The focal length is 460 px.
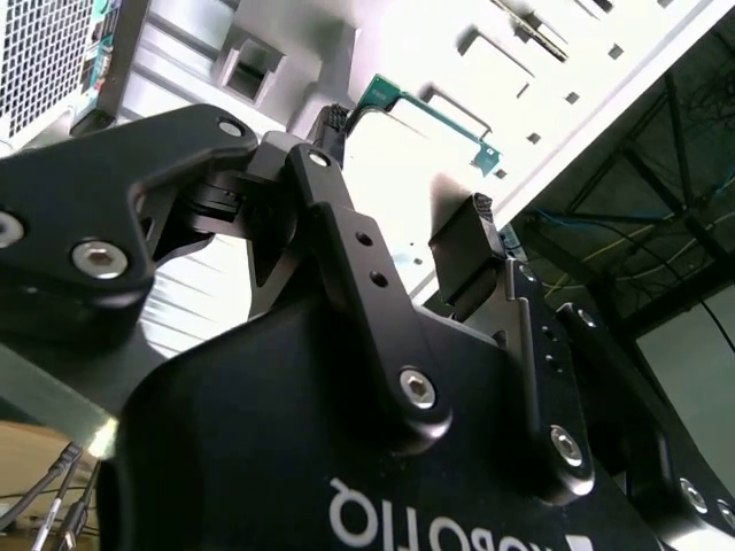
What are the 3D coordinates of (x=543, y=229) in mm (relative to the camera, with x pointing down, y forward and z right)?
(-138, 1398, 550)

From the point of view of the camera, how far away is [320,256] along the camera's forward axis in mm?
90

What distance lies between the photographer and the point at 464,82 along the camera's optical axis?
0.327 metres

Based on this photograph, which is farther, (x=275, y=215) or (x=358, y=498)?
(x=275, y=215)

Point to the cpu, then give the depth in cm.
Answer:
(396, 94), 14.1 cm

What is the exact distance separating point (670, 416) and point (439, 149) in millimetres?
98

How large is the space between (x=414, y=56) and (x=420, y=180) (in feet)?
0.684

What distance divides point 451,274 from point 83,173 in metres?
0.112

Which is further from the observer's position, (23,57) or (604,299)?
(604,299)

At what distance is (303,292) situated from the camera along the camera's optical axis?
9.5 centimetres

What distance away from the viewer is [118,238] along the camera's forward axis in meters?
0.066

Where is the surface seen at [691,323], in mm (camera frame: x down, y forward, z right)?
(135, 1238, 899)

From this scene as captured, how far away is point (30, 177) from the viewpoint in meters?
0.067

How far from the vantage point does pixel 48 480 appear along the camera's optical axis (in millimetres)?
554

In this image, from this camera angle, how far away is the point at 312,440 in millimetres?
63

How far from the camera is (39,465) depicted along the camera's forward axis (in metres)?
1.004

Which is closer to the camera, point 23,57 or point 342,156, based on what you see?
point 342,156

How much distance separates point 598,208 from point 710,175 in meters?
0.317
